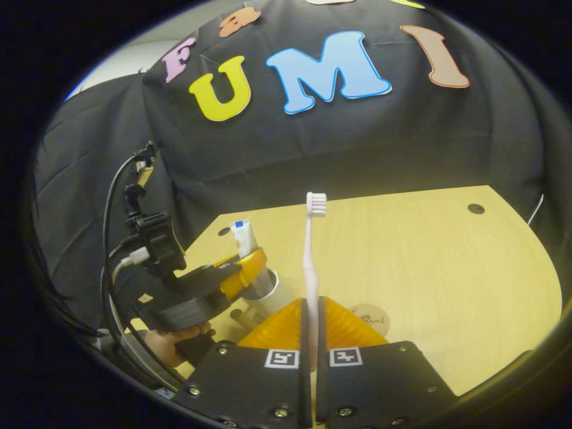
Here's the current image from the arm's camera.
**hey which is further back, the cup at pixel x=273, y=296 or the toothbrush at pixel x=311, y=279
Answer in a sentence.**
That's the cup.

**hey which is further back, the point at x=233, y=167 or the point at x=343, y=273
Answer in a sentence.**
That's the point at x=233, y=167.

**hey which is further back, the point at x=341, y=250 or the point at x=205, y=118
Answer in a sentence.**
That's the point at x=205, y=118.

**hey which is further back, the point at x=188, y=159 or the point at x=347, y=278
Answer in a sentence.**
That's the point at x=188, y=159.

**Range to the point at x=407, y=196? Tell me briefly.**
51.2 cm, roughly.

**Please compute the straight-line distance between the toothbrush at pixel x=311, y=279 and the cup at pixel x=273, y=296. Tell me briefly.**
roughly 12.6 cm

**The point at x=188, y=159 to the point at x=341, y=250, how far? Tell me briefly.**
About 88.2 cm, straight-line.

